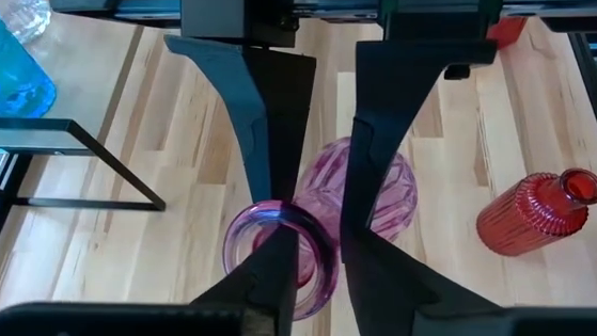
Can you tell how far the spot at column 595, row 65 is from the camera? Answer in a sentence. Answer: The spot at column 595, row 65 sits 45.6 centimeters from the camera.
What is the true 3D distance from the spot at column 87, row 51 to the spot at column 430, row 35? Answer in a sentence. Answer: In the real scene, the spot at column 87, row 51 and the spot at column 430, row 35 are separated by 35.5 centimeters, point to point.
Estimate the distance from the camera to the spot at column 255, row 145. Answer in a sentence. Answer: The range from the camera to the spot at column 255, row 145 is 11.1 centimeters.
